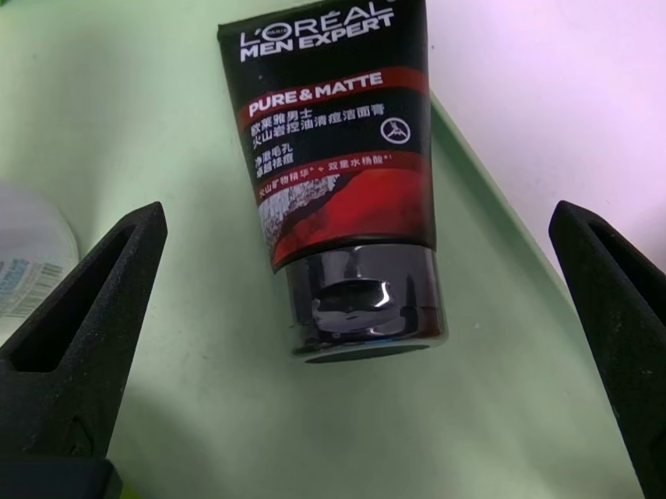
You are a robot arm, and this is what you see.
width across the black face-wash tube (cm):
5.4
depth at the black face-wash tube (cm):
14.8
